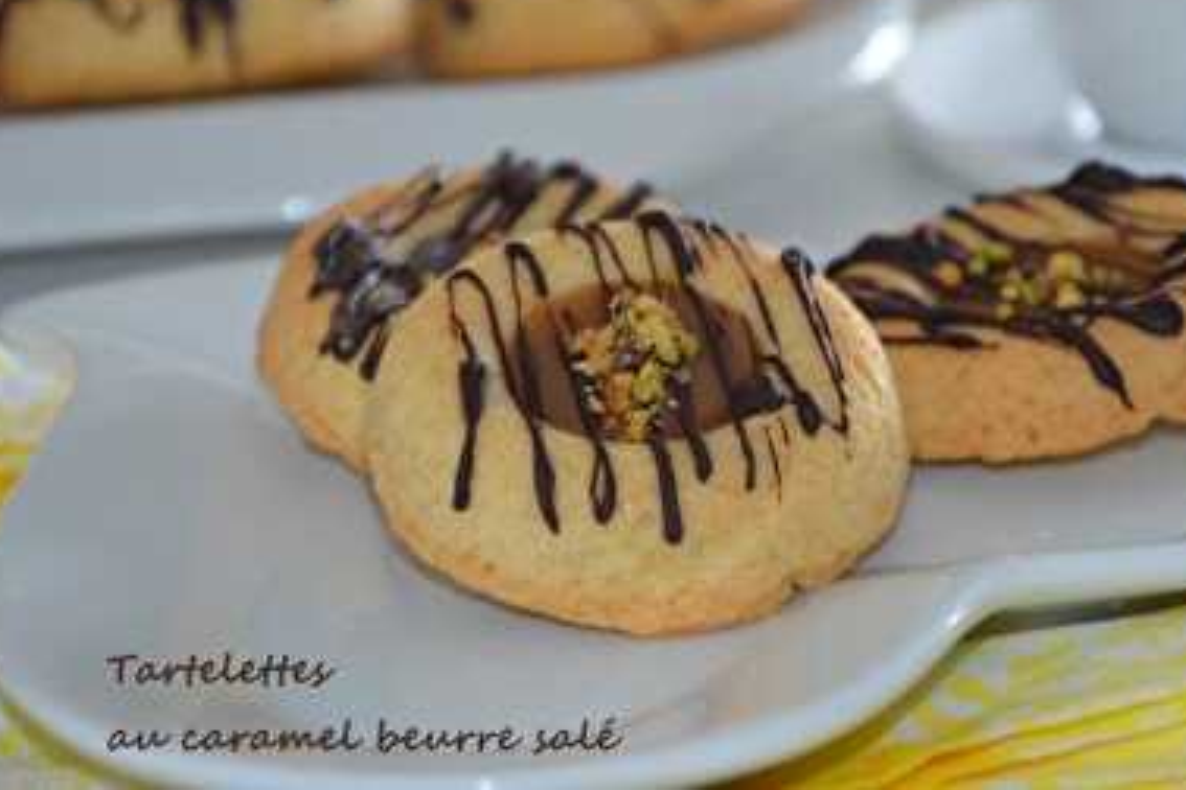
In camera coordinates, the baked pastry seen at (638, 427) has a depth of 50 cm.
Of point (1124, 20) and the chocolate drizzled cookie seen at (1080, 315), the one sitting further away is point (1124, 20).
Seen from the camera, the caramel filling seen at (641, 365) lies at a depth of 51 cm.
Between the caramel filling seen at (641, 365) and the chocolate drizzled cookie seen at (1080, 315), the distance is 7 cm.
Point (324, 274) is at a depth of 56 cm.
The range from the camera to point (701, 249) is 53 cm.
